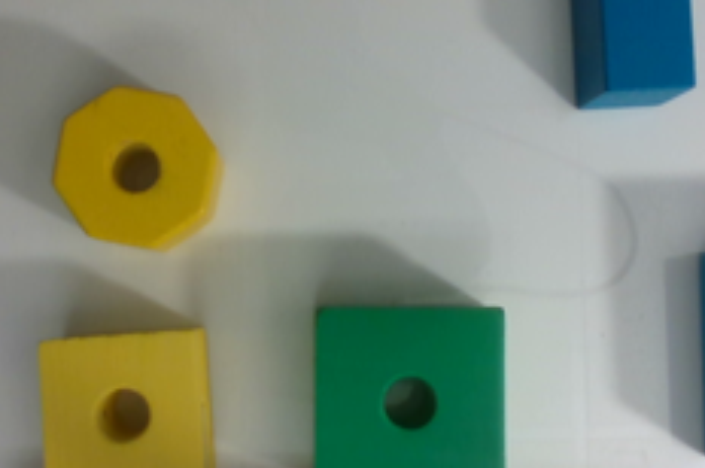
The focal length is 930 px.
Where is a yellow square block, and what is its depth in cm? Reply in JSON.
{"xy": [126, 396], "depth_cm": 31.7}
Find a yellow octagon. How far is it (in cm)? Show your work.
Position in the image: (141, 168)
Opposite edges: (58, 154), (216, 181)
Span in the image = sqrt((216 - 58)^2 + (181 - 154)^2) = 160 px
Physical span ≈ 5.0 cm
Distance = focal length * physical span / span in the image = 930 * 5.0 / 160 = 29.1 cm
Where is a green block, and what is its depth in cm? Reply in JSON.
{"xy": [411, 378], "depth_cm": 5.6}
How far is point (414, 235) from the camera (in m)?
0.324
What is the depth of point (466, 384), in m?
0.046
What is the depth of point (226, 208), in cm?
32.3
